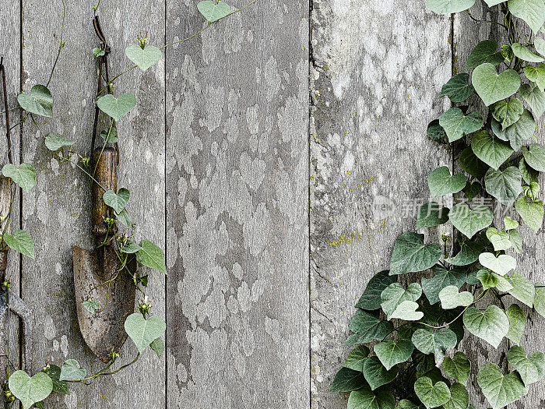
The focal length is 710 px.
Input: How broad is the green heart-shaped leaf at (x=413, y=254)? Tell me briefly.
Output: That'd be about 55 millimeters.
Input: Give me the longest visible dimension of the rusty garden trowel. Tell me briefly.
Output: Approximately 288 millimeters.
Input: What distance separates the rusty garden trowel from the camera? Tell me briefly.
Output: 969 millimeters.
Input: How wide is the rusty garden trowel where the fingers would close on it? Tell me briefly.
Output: roughly 72 millimeters
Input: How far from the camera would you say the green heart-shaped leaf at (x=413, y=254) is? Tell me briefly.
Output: Approximately 968 millimeters.
